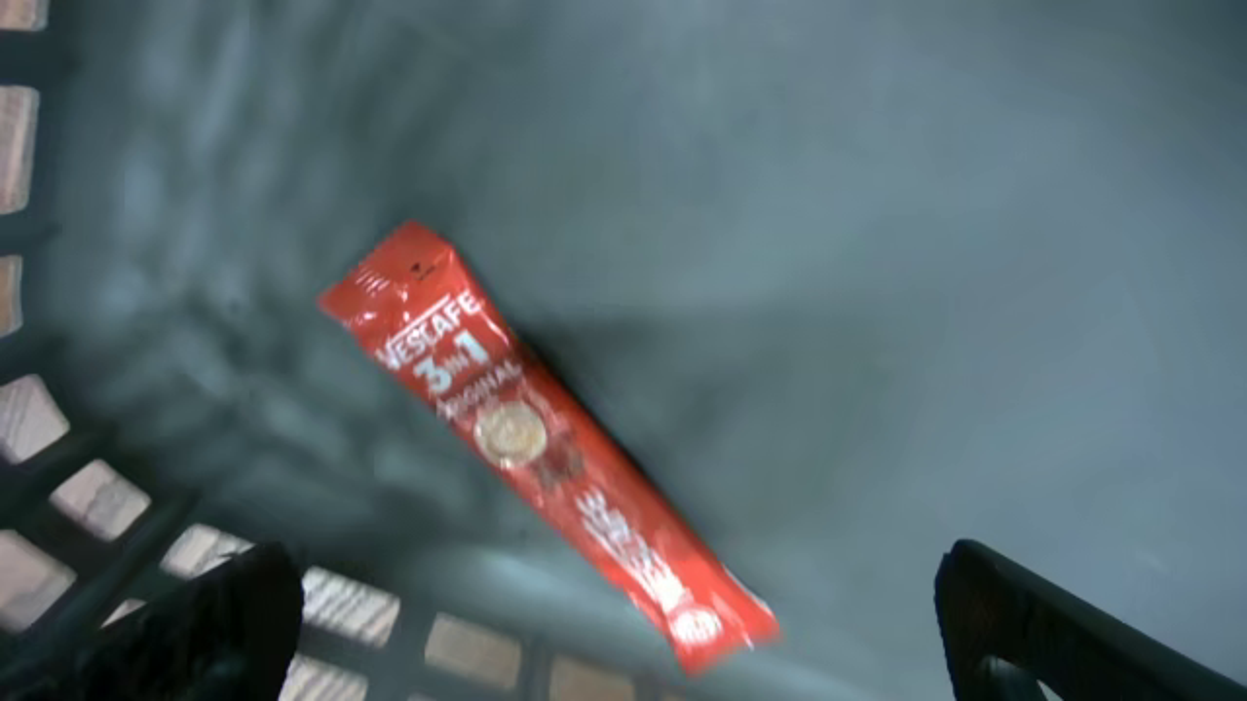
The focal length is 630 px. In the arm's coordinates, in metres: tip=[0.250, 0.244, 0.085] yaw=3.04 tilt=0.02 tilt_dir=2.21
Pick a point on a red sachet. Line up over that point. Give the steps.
Red sachet: pixel (536, 464)
Going straight down, the gripper lands at: (617, 365)
Offset right in the image ~ -0.020 m
Offset up in the image ~ -0.025 m
Image right, in the arm's axes = (cos(yaw), sin(yaw)) = (cos(3.04), sin(3.04)) = (-0.995, 0.101)
Image up, in the arm's axes = (-sin(yaw), cos(yaw)) = (-0.101, -0.995)
Move = offset right * image right + offset up * image up = -0.020 * (-0.995, 0.101) + (-0.025) * (-0.101, -0.995) = (0.022, 0.023) m
Target = tip + move = (0.250, 0.244) + (0.022, 0.023) = (0.272, 0.267) m
Distance to move = sqrt(0.022**2 + 0.023**2) = 0.032 m
Already lined up (within 0.02 m)? 0.032 >= 0.02, so no
